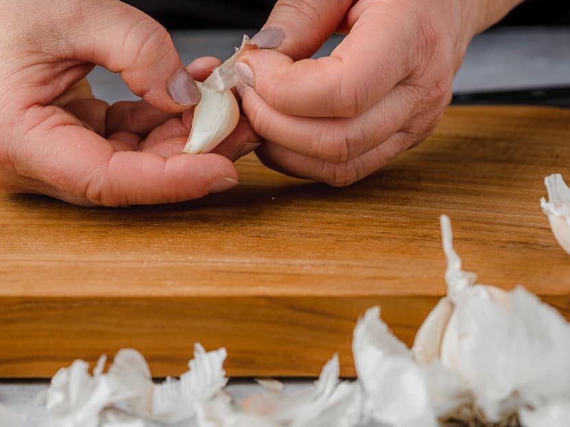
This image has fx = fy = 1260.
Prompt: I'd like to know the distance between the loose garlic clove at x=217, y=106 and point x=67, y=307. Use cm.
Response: around 8.3 cm

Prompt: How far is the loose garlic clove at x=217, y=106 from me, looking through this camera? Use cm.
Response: around 39.5 cm

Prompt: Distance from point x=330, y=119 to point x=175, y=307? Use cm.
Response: around 8.3 cm

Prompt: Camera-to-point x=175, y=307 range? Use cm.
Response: around 34.9 cm

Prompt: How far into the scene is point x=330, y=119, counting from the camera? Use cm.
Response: around 39.3 cm

